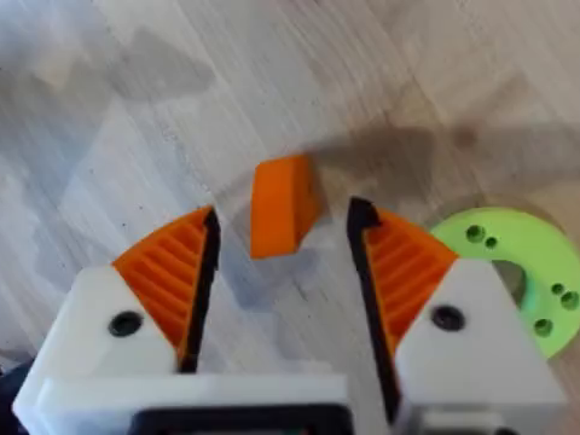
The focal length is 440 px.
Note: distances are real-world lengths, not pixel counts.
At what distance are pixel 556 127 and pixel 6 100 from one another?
1.134ft

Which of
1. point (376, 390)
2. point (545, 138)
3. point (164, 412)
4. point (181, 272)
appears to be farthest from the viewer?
point (376, 390)

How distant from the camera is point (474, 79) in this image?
0.25 metres

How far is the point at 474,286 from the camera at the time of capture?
0.12 m

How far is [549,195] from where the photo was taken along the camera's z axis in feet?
0.83

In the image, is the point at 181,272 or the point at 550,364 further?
the point at 550,364

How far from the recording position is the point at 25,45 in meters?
0.29

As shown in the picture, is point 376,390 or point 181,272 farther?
point 376,390

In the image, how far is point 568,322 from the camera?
24.2 centimetres

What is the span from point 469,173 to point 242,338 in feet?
0.57

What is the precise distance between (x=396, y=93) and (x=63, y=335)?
0.697ft

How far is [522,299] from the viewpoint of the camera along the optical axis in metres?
0.25

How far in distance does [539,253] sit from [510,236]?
17 millimetres

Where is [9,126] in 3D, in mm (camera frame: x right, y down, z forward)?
(-193, -63, 297)

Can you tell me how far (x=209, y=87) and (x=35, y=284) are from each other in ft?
0.61

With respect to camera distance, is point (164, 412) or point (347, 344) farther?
point (347, 344)

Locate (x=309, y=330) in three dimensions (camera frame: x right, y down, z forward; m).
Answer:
(0.012, 0.072, 0.282)

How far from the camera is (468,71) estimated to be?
0.25 meters

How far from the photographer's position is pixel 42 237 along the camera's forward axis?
30.1 centimetres

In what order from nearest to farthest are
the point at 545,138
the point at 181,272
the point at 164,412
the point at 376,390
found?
the point at 164,412
the point at 181,272
the point at 545,138
the point at 376,390

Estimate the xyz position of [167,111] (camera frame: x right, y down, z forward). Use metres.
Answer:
(-0.078, -0.067, 0.278)

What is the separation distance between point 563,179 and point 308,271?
0.15 m

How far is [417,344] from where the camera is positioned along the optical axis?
0.351ft
